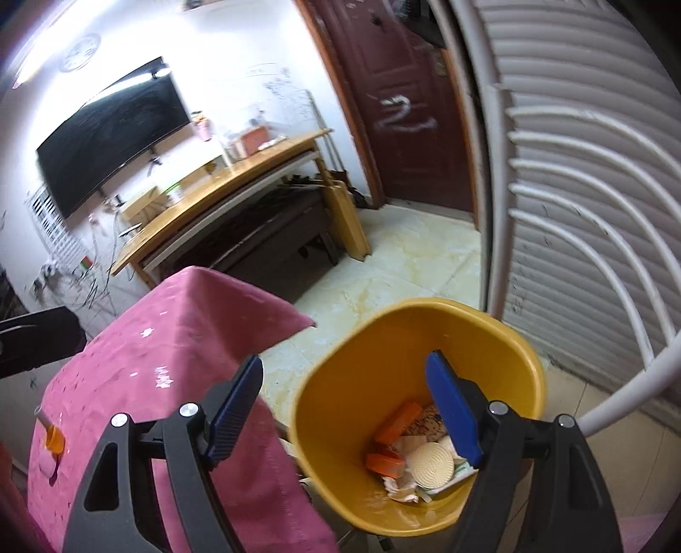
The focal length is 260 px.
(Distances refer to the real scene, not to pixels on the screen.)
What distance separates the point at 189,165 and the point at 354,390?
160.0 cm

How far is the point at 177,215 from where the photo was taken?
83.8 cm

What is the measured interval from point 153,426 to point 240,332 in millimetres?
319

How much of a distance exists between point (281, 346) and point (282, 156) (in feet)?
2.84

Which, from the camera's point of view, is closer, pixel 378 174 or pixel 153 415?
pixel 153 415

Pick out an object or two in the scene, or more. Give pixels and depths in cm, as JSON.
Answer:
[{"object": "pink-covered table", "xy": [170, 383], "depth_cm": 16.5}, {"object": "yellow bin", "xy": [419, 419], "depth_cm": 38.0}, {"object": "pale round disc", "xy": [433, 469], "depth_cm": 29.7}]

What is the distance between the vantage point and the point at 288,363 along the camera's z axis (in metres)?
1.11

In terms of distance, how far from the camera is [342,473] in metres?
0.25

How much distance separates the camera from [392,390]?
0.36 m

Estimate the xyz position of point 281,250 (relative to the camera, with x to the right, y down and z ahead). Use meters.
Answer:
(-0.291, -0.189, 1.212)

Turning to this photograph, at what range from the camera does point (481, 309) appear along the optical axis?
33.82 inches

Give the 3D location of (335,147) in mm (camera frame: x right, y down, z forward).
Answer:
(-56, -1108, 1808)

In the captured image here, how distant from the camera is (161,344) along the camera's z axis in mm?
199

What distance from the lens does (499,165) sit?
0.907 feet

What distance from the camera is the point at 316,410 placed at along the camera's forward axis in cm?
26.7

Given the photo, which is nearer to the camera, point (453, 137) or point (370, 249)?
point (453, 137)

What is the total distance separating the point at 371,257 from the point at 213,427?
4.766 ft

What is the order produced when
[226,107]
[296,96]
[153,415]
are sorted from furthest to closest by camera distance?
[296,96] → [226,107] → [153,415]
